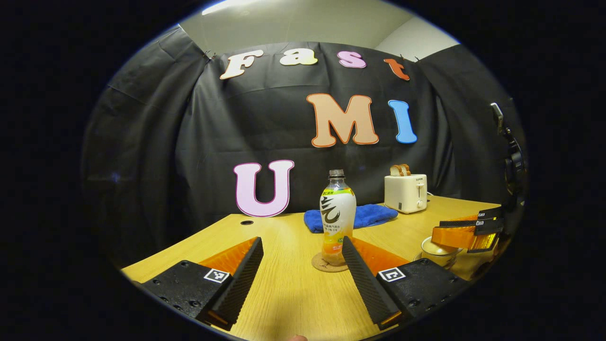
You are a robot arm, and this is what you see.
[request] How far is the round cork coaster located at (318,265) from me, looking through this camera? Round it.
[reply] 24 cm
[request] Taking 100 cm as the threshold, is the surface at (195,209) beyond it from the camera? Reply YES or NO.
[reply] NO
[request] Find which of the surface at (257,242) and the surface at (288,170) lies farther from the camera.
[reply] the surface at (288,170)
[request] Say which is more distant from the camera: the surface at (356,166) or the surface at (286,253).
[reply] the surface at (356,166)
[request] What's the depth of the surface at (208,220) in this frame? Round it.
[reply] 64 cm
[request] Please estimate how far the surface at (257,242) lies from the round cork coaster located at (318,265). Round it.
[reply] 19 cm
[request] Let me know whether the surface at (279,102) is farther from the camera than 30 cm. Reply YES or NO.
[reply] YES
